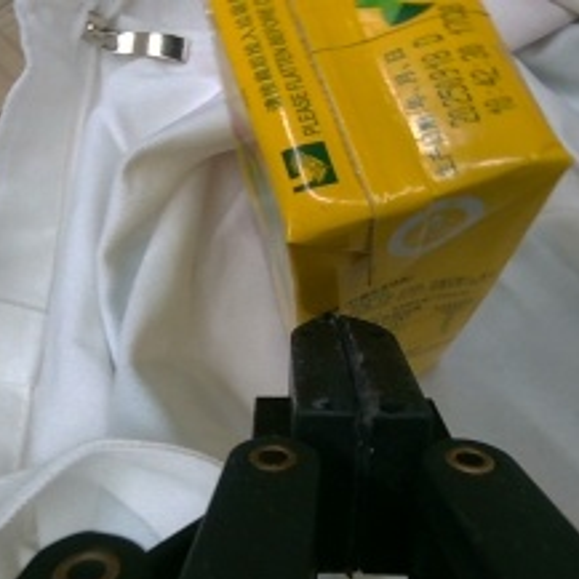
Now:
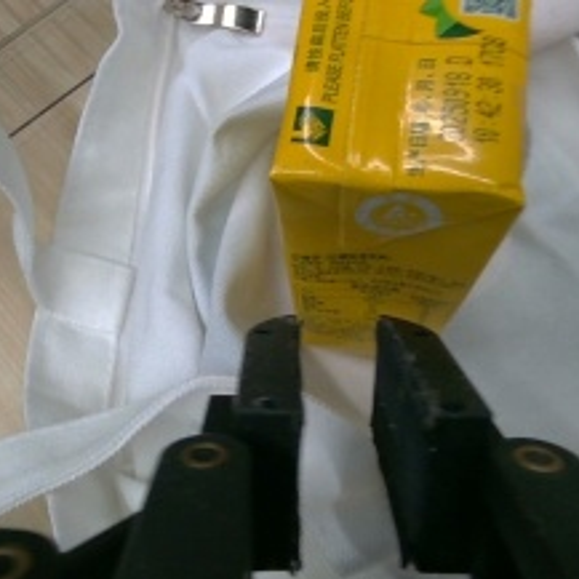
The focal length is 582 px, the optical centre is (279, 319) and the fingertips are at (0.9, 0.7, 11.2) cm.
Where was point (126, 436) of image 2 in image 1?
[13, 508]
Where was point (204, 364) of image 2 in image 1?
[113, 421]
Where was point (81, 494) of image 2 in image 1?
out of view
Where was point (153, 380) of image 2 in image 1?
[58, 439]
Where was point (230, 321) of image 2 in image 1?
[138, 373]
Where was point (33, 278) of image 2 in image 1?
out of view
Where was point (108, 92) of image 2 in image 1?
[18, 126]
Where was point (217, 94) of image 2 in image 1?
[135, 125]
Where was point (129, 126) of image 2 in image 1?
[45, 162]
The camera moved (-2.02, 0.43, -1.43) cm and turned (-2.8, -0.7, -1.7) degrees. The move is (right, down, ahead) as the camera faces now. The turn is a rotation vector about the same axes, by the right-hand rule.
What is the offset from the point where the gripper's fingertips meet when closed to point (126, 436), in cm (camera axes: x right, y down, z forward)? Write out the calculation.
Match in image 1: (13, 508)
Lens distortion: small
Without the rotation = (13, 508) rotated by (2.8, 0.7, 1.7) degrees = (20, 468)
Disparity in x = 20 - 126 = -106 px
Pixels from centre = 20 - 279 = -259 px
Depth = (focal length × move right - pixels from centre × move ahead) / disparity = (582 × (-2.02) - (-259) × (-1.43)) / (-106) = (-1175.64 - 370.37) / (-106) = -1546.01 / (-106) = 14.6 cm
Right of the camera = (x - centre x) × depth / focal length = (126 - 279) × 14.6 / 582 = -3.8 cm
Down from the camera = (y - centre y) × depth / focal length = (436 - 319) × 14.6 / 582 = 2.9 cm
From the fingertips = (right, down, depth) - fingertips = (-3.8, 2.9, 14.6) - (0.9, 0.7, 11.2) = (-4.7, 2.2, 3.4) cm
Would the fingertips close on that exact spot? no
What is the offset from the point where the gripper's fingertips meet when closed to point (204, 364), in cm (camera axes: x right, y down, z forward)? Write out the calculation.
Match in image 1: (113, 421)
Lens distortion: small
Without the rotation = (113, 421) rotated by (2.8, 0.7, 1.7) degrees = (119, 387)
Disparity in x = 119 - 204 = -85 px
Pixels from centre = 119 - 279 = -160 px
Depth = (focal length × move right - pixels from centre × move ahead) / disparity = (582 × (-2.02) - (-160) × (-1.43)) / (-85) = (-1175.64 - 228.8) / (-85) = -1404.44 / (-85) = 16.5 cm
Right of the camera = (x - centre x) × depth / focal length = (204 - 279) × 16.5 / 582 = -2.1 cm
Down from the camera = (y - centre y) × depth / focal length = (364 - 319) × 16.5 / 582 = 1.3 cm
From the fingertips = (right, down, depth) - fingertips = (-2.1, 1.3, 16.5) - (0.9, 0.7, 11.2) = (-3.0, 0.6, 5.3) cm
Would the fingertips close on that exact spot? no
